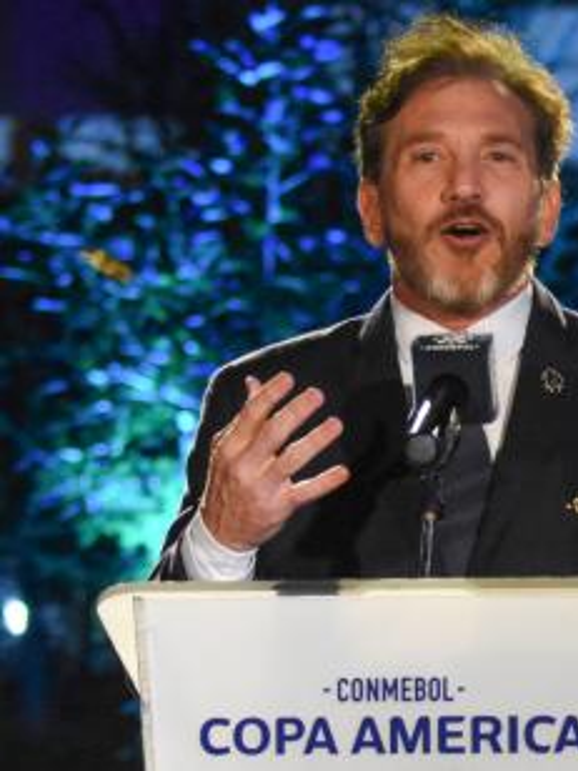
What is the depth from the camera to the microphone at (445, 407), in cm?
682.4
